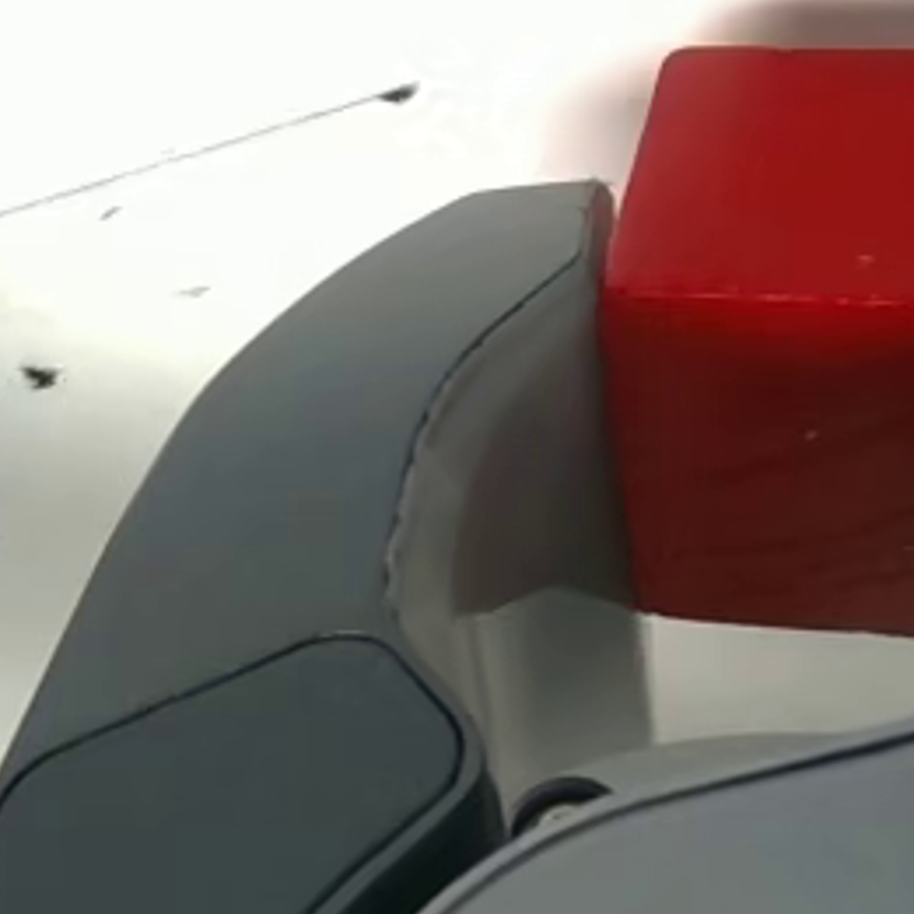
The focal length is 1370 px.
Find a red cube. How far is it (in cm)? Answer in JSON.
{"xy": [859, 278], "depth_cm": 10.6}
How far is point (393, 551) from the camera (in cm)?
8.1
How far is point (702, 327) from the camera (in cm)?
10.7
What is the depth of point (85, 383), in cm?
22.3
